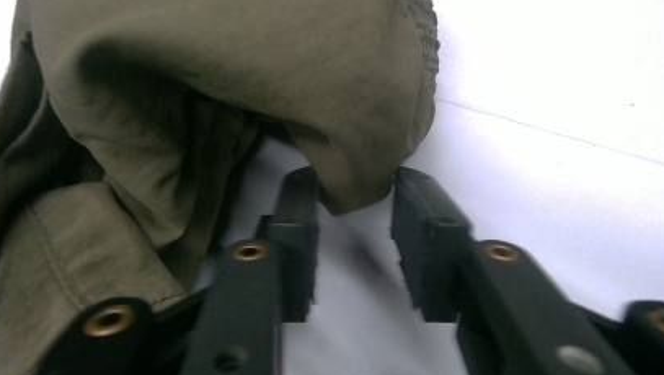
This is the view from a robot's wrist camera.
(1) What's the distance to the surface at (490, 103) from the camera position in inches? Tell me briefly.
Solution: The camera is 5.9 inches from the surface at (490, 103).
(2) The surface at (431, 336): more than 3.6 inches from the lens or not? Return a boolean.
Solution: True
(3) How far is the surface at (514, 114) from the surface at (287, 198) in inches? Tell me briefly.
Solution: Approximately 4.2 inches.
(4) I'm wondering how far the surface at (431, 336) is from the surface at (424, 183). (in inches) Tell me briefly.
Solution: ~2.1 inches
